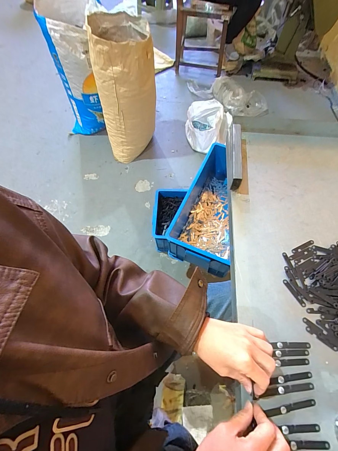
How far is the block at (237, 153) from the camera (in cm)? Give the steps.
Endpoints: (238, 124), (235, 190)
Physical size ~ 15.4 cm
Size in pixels = sqrt((238 - 235)**2 + (190 - 124)**2) = 66 px
Focal length ~ 220 px
Distance from the camera = focal length * physical size / size in pixels = 220 * 15.4 / 66 = 51.3 cm
